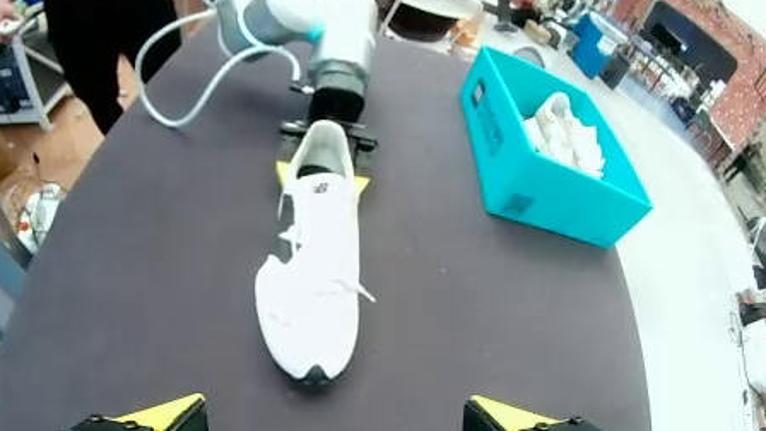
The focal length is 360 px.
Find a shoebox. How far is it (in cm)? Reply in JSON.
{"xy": [546, 194], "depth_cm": 47.3}
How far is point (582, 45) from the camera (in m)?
3.255
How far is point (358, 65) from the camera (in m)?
0.455
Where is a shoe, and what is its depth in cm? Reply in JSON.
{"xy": [306, 288], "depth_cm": 34.1}
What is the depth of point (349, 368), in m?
0.380
